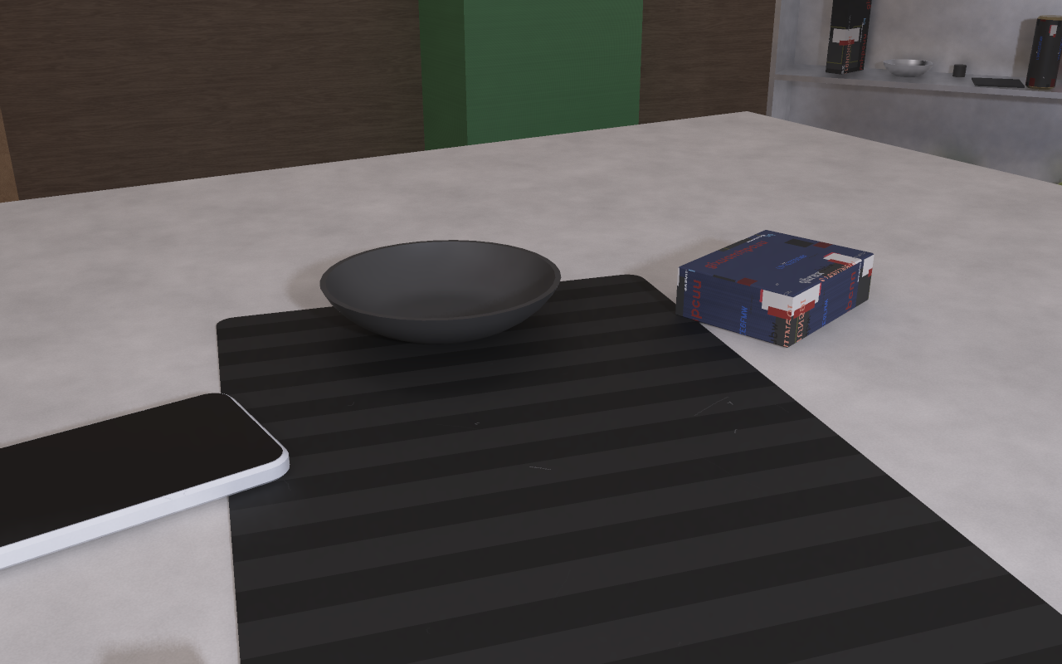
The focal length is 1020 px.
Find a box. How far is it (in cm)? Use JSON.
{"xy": [774, 286], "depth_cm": 50.3}
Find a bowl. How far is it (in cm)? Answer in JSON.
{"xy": [440, 289], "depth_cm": 56.6}
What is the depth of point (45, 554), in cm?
34.1
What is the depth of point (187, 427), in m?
0.41
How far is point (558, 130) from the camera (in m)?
2.95
